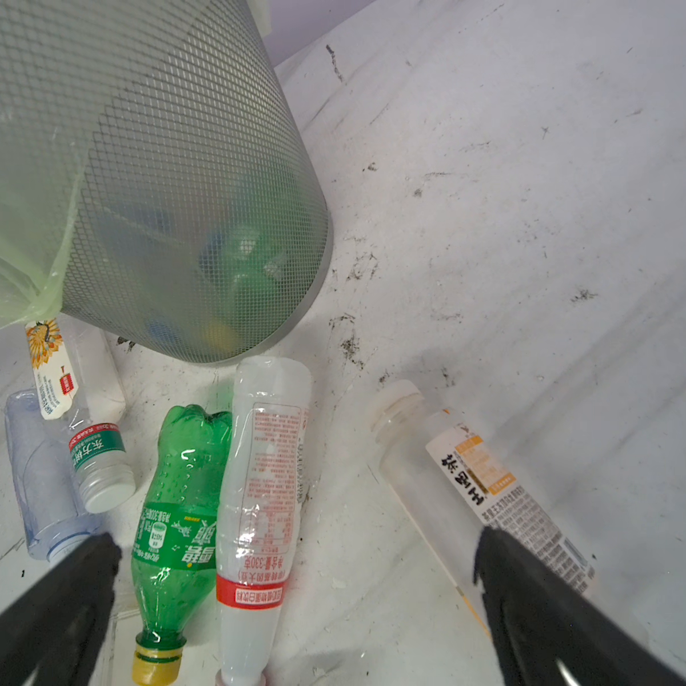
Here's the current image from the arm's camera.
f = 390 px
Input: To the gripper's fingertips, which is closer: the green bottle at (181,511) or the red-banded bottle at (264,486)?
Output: The red-banded bottle
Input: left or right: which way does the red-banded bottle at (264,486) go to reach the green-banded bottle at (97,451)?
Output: Left
